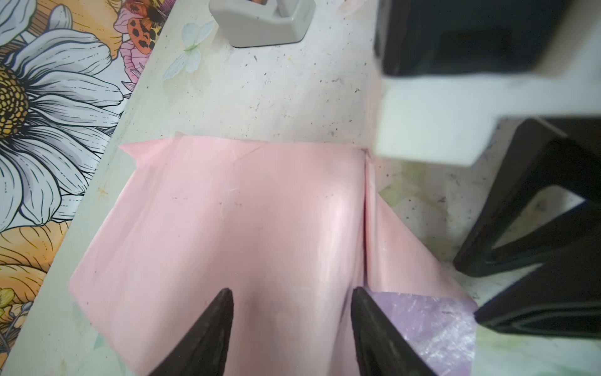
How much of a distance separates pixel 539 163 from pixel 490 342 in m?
0.100

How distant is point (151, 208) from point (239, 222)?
0.250ft

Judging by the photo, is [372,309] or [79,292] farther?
[79,292]

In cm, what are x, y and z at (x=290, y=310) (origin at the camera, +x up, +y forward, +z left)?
(-5.2, 9.0, 0.1)

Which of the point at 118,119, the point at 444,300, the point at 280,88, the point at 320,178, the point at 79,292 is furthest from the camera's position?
the point at 118,119

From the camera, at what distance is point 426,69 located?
0.138 ft

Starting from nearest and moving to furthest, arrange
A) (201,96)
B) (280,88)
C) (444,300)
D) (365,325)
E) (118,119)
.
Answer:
(365,325)
(444,300)
(280,88)
(201,96)
(118,119)

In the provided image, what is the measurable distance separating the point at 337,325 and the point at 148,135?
13.92 inches

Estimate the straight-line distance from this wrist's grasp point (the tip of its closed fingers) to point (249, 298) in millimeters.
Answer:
21

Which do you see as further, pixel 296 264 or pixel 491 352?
pixel 491 352

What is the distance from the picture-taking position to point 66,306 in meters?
0.295

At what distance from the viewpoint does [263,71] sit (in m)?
0.254

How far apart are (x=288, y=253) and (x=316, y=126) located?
135mm

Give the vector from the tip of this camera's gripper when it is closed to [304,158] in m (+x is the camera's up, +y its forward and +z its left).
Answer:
(0.061, 0.012, -0.007)

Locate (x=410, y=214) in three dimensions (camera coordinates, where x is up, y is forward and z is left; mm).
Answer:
(-22, 152, -85)

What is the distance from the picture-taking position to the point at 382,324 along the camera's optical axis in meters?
0.071

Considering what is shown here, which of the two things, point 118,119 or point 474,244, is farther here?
point 118,119

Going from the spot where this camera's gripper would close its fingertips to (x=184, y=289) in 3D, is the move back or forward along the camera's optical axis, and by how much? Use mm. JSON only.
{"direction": "forward", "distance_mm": 24}

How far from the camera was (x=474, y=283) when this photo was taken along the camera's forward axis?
129 millimetres

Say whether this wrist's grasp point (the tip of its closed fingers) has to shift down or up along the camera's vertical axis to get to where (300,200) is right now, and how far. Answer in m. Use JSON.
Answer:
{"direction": "up", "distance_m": 0.042}

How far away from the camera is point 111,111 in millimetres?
395

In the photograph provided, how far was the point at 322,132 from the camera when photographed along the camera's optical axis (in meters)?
0.199

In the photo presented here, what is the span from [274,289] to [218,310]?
0.99 inches

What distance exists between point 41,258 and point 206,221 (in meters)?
0.458

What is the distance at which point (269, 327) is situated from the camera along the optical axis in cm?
9.2

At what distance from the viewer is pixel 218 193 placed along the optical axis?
127 mm

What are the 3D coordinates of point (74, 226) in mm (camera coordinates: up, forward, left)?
(-69, 343, 356)
